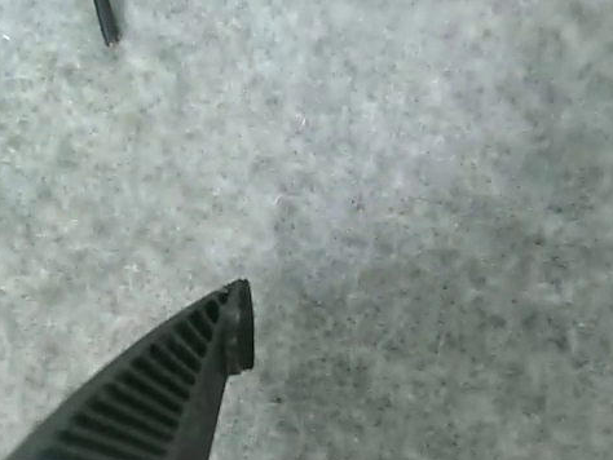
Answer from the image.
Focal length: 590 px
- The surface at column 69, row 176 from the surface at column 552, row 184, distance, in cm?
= 11.6
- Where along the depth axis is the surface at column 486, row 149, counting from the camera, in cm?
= 14.2
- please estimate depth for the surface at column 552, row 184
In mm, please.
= 143
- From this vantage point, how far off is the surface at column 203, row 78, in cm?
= 13.8
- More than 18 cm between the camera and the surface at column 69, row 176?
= no
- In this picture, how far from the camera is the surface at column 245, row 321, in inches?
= 4.5
